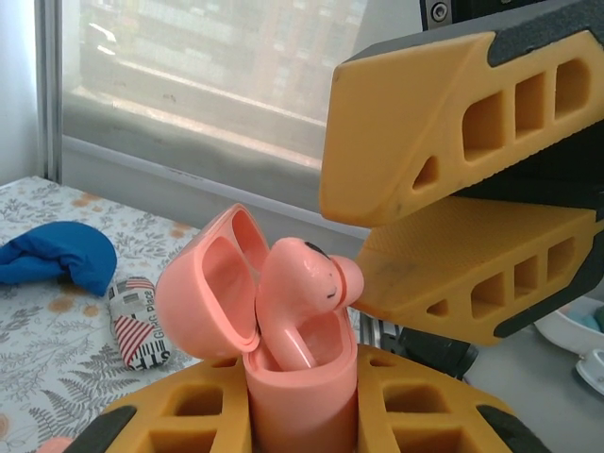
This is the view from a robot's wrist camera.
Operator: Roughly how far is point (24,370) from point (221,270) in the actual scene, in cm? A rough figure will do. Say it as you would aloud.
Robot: forty-five centimetres
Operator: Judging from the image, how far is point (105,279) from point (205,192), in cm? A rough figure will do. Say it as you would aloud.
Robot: thirty-six centimetres
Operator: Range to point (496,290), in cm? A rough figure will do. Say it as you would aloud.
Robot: nine centimetres
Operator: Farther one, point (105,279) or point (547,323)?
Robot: point (547,323)
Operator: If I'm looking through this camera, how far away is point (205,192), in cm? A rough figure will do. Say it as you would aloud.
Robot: eighty-five centimetres
